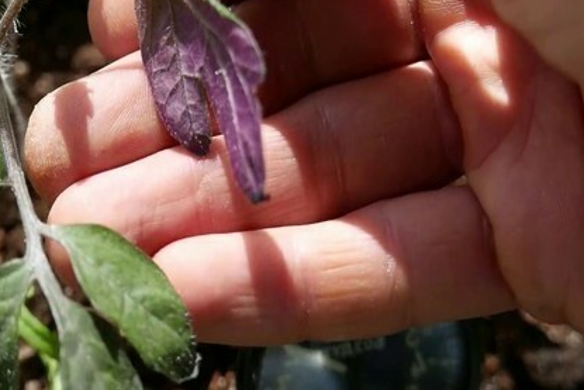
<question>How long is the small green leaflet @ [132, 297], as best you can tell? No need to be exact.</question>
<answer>29 millimetres</answer>
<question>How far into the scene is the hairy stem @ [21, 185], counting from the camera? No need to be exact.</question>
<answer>243 millimetres</answer>
